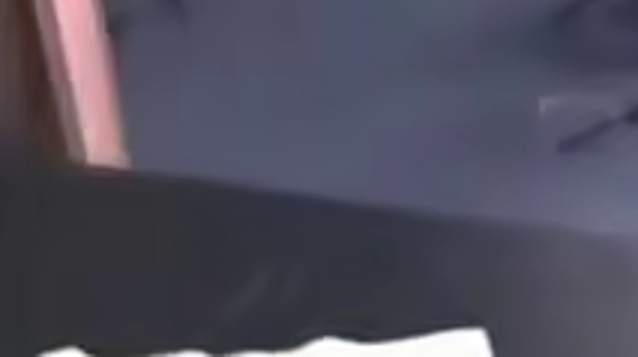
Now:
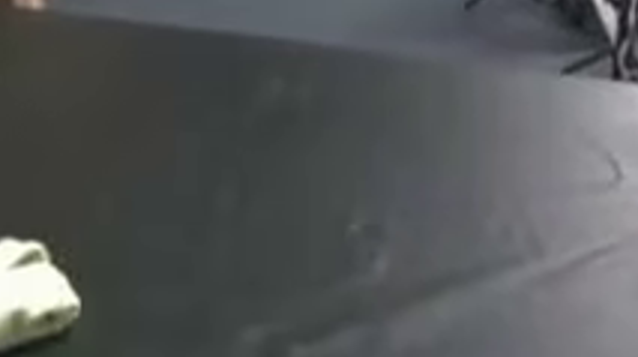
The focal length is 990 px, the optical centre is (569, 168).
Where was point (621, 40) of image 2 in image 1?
out of view
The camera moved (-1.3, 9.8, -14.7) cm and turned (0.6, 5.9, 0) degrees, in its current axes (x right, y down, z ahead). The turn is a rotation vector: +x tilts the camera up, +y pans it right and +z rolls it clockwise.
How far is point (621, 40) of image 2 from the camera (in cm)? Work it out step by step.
Match in image 1: out of view, so can't triangulate
Estimated depth ≈ 237.6 cm
